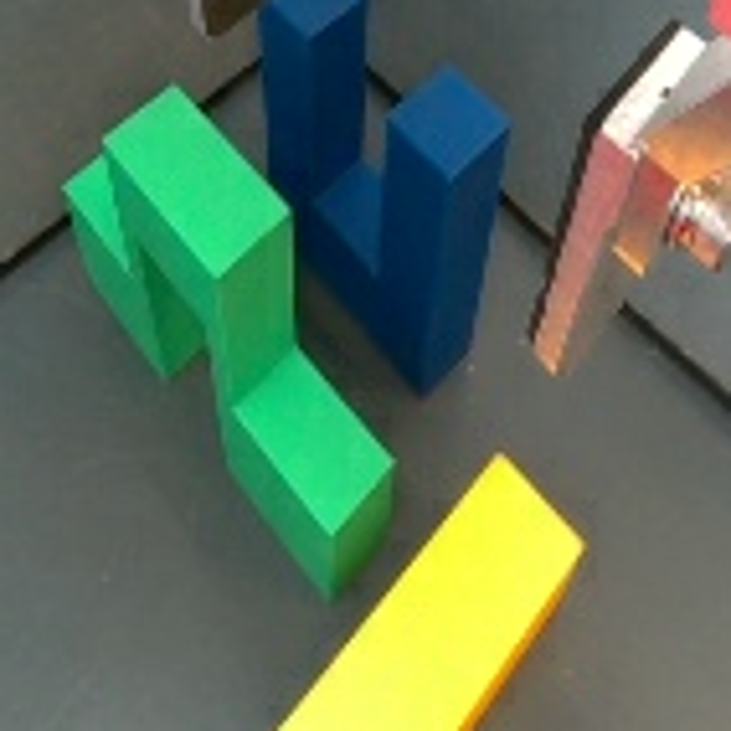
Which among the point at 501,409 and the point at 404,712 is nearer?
the point at 404,712

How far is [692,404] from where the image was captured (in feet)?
1.13

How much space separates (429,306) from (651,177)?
193mm

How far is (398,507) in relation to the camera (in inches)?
12.52

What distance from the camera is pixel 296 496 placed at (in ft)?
0.89

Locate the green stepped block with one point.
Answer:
[208,280]

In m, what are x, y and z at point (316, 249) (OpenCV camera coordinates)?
(-0.022, -0.038, 0.353)

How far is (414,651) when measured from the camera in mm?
256

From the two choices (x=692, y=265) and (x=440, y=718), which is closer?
(x=440, y=718)

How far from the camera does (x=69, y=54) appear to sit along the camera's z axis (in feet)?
1.18

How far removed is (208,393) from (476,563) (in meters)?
0.13

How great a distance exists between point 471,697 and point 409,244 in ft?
0.39

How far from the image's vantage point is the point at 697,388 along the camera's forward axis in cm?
34.8

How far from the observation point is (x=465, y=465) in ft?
1.07

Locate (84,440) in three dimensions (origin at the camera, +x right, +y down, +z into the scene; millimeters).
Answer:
(-114, 22, 324)

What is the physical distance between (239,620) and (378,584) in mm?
52

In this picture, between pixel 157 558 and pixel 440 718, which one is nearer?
pixel 440 718

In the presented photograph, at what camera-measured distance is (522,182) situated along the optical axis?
37.4 centimetres
